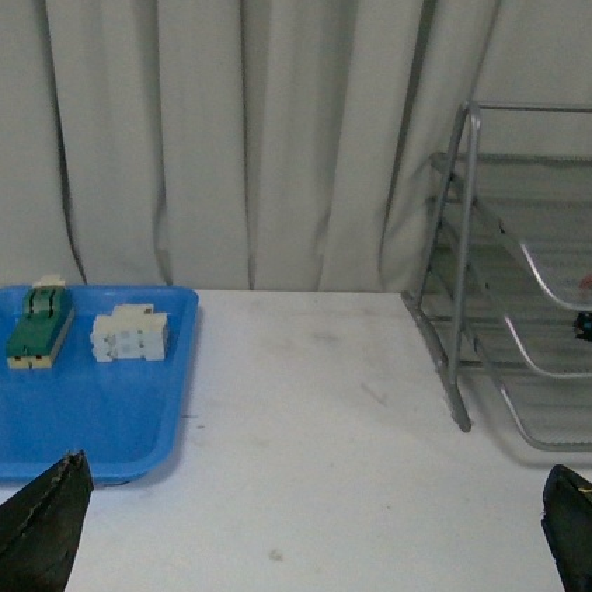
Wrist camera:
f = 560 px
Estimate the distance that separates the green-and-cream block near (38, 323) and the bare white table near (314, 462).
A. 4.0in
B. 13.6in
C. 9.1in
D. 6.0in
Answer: B. 13.6in
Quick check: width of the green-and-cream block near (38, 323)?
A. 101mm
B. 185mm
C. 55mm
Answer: C. 55mm
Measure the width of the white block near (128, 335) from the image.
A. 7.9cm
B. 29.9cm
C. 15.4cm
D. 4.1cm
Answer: A. 7.9cm
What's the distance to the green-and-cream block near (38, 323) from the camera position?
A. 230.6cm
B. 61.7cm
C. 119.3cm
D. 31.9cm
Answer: B. 61.7cm
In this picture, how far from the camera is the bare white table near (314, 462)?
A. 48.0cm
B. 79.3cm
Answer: A. 48.0cm
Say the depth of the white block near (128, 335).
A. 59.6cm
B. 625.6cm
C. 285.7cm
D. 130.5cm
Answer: A. 59.6cm
